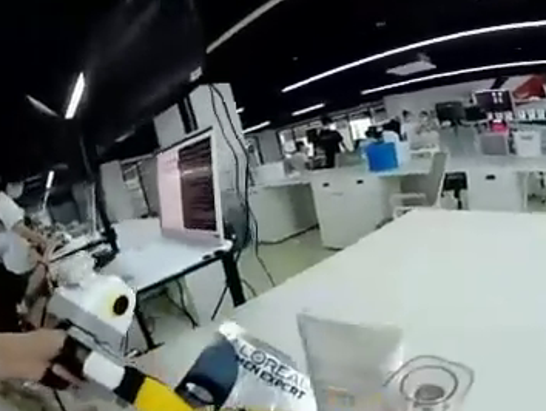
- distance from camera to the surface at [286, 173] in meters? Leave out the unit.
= 4.12
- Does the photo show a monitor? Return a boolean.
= true
